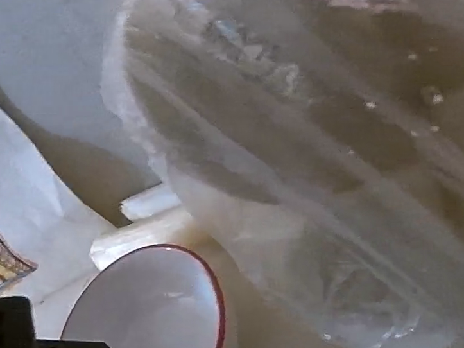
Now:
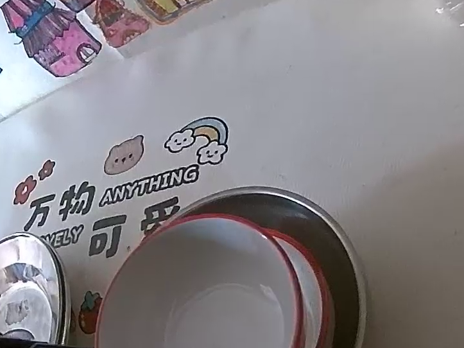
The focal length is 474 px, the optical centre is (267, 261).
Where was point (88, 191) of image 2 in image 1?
out of view
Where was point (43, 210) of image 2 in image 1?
out of view
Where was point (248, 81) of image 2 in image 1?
out of view
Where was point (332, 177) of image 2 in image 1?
out of view
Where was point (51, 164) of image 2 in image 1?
out of view
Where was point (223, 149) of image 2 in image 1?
out of view
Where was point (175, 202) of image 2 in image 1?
out of view
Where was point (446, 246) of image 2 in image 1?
out of view
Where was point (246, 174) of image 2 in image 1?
out of view
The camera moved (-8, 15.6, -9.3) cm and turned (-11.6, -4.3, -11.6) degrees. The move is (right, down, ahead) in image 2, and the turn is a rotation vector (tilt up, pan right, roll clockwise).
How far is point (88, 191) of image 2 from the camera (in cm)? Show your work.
In image 1: out of view, so can't triangulate
Depth by eye: about 35.5 cm
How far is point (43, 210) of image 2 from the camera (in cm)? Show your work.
In image 1: out of view, so can't triangulate
Depth by eye: about 37.2 cm
